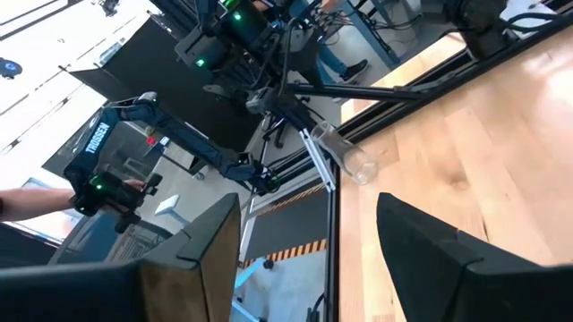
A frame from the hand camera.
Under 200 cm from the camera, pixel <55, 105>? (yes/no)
no
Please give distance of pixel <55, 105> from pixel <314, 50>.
4363 mm
